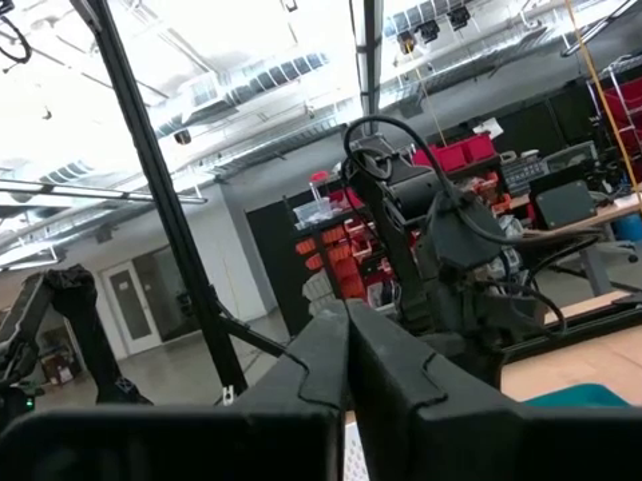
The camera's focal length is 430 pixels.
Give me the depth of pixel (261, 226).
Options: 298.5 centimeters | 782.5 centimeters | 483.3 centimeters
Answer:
483.3 centimeters
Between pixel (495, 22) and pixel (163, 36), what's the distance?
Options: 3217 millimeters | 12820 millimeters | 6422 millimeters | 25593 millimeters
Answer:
3217 millimeters
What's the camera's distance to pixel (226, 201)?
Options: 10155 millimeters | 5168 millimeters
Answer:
5168 millimeters
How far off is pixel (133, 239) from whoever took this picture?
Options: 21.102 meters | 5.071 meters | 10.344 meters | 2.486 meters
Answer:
5.071 meters
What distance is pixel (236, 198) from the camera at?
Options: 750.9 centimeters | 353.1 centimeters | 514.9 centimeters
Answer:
514.9 centimeters
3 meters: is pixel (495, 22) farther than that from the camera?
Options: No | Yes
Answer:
Yes
